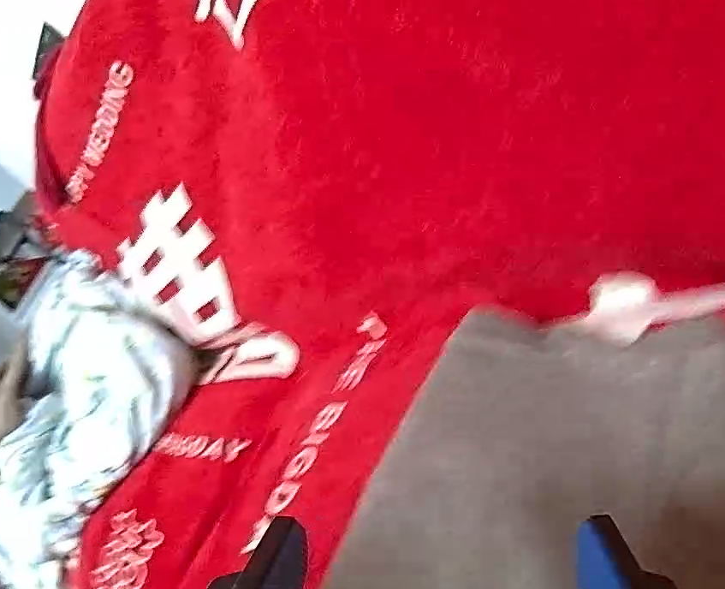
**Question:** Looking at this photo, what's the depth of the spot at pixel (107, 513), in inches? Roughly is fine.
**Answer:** 27 inches

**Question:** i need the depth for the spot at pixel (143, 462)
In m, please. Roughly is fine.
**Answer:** 0.72 meters

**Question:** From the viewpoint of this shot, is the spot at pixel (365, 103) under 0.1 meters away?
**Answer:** No

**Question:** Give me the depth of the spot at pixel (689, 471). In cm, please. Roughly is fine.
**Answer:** 17 centimeters

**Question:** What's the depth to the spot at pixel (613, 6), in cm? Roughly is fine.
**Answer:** 19 centimeters

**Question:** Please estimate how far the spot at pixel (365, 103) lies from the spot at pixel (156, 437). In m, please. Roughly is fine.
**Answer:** 0.62 meters

